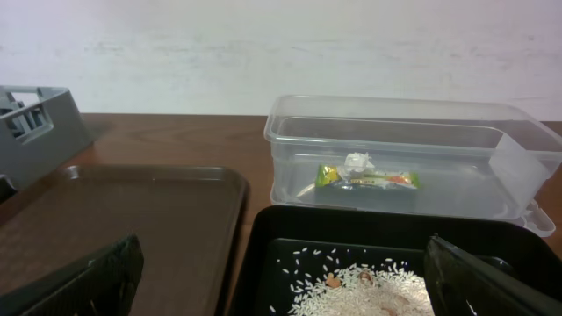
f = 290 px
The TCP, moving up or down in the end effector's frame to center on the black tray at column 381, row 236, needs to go 13.1 cm down.
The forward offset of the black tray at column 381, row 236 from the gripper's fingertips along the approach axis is 16.8 cm.
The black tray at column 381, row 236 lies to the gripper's right.
